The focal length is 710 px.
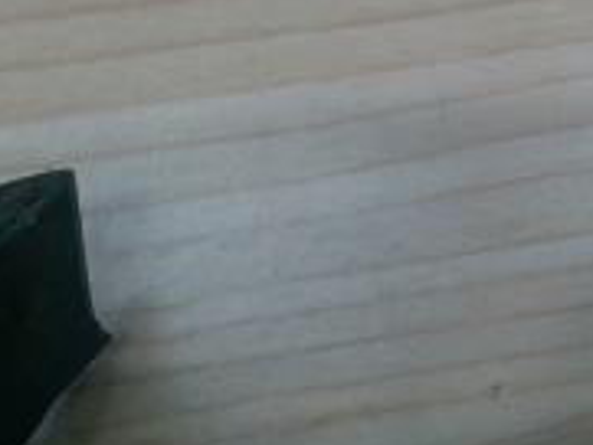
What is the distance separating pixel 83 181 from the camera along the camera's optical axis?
11.3 centimetres

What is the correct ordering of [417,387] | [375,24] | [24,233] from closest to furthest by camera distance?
[24,233]
[417,387]
[375,24]

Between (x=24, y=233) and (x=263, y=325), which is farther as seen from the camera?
(x=263, y=325)

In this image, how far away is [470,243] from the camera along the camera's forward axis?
0.104m

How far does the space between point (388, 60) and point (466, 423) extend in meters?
0.060

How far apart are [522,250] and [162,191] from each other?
5.5 centimetres

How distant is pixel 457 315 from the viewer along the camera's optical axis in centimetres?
10.0

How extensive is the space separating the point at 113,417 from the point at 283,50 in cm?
6.3

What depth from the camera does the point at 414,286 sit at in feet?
0.332

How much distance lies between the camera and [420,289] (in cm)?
10.1

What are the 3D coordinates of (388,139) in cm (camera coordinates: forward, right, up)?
(11.2, 1.5, 1.3)

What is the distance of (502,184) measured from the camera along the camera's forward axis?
108 mm

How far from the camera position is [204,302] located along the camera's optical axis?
0.102 m

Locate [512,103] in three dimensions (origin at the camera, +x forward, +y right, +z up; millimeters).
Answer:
(113, 36, 20)

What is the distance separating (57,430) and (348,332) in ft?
0.132

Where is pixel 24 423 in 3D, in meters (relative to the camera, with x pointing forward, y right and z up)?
(0.077, -0.027, -0.020)

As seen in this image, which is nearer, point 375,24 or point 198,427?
point 198,427

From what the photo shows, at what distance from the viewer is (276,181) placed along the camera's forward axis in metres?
0.110

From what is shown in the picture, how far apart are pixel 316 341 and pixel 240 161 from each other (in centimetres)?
3.1

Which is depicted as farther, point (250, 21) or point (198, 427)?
point (250, 21)

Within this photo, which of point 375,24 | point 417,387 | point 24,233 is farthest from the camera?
point 375,24

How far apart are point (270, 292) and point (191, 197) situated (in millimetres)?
20

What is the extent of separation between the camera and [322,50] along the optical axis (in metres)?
0.120
